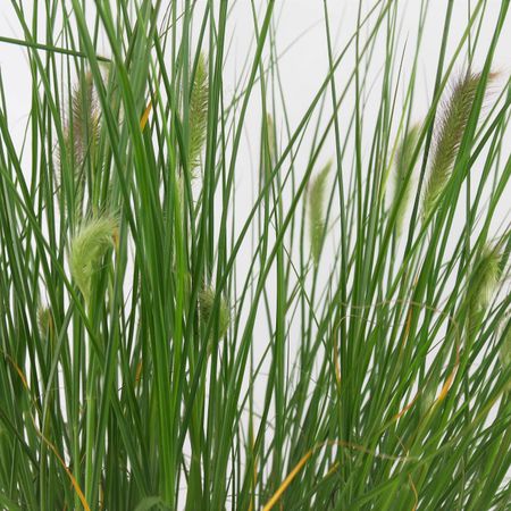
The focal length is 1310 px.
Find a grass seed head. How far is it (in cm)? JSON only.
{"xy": [198, 114], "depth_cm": 86.2}
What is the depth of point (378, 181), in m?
0.938
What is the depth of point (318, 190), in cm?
98.3
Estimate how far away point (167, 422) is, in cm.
76.9
